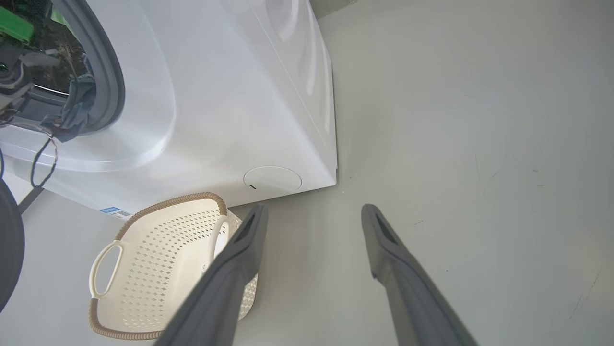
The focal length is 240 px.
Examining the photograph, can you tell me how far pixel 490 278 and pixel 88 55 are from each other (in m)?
0.553

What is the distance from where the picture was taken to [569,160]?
1.074 ft

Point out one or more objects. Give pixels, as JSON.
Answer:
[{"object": "grey rubber ring", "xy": [117, 81]}]

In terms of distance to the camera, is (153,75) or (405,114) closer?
(153,75)

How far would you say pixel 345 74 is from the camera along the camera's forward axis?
2.051ft

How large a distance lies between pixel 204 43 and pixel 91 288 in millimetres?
472

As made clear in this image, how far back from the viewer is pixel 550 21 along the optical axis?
0.447m

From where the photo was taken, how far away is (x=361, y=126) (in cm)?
51.7

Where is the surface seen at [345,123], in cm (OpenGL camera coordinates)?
(8.9, 11.0, -53.9)

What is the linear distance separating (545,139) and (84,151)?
764 mm

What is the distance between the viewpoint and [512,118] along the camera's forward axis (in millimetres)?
391

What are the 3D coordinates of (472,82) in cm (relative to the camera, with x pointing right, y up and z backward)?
(32.8, 17.5, -45.6)

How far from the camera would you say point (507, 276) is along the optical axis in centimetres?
29.6

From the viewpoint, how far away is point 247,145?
13.97 inches

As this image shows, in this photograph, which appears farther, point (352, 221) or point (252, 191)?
point (252, 191)

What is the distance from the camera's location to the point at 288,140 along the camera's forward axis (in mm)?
345

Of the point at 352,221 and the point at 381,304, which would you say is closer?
the point at 381,304

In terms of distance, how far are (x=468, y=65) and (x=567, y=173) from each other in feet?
0.907
